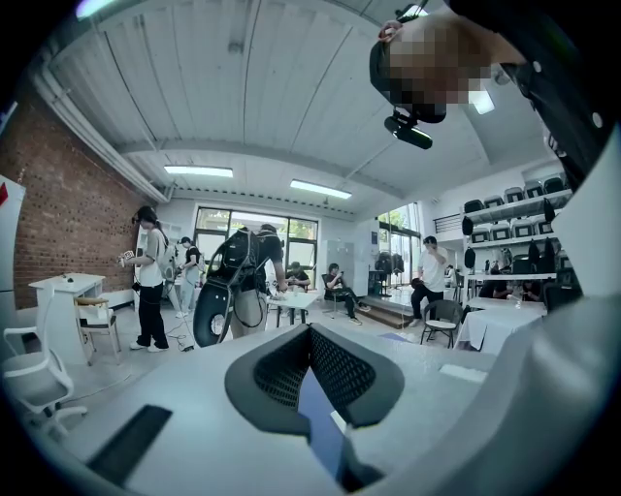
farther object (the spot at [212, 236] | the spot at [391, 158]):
The spot at [212, 236]
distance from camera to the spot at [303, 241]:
4.56 m
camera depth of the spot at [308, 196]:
3.74 m
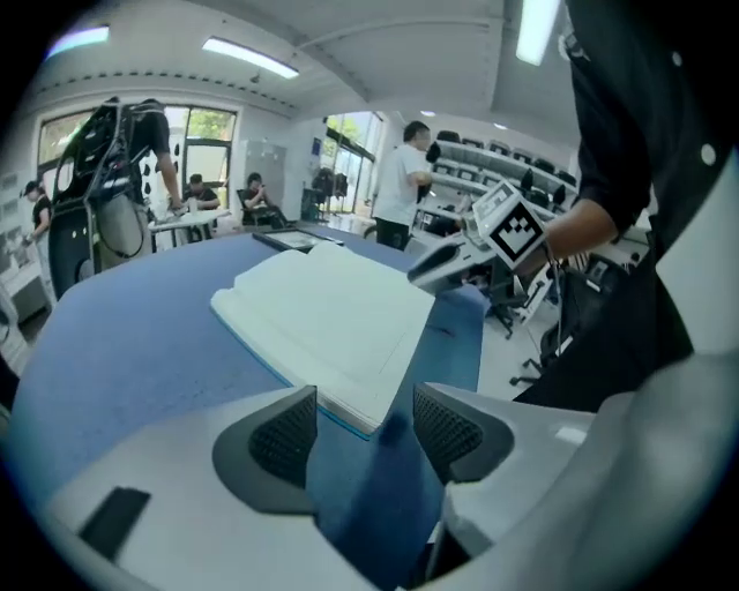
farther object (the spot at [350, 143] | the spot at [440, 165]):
The spot at [350, 143]
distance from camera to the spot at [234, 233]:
2.84 m
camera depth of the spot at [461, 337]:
0.23 m
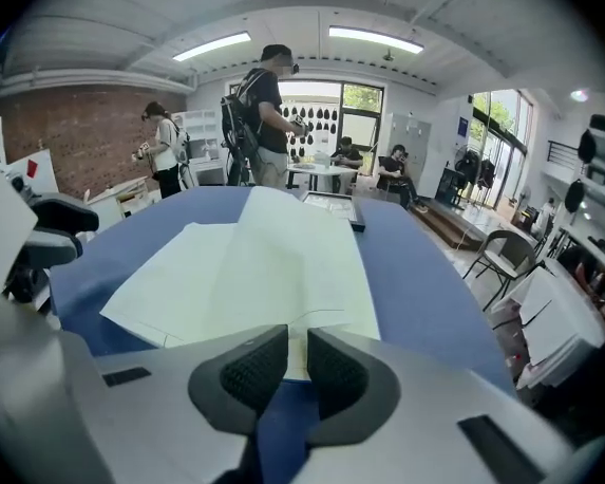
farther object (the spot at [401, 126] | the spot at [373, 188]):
The spot at [373, 188]
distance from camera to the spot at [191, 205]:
0.39 m
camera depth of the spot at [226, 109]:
0.79 m
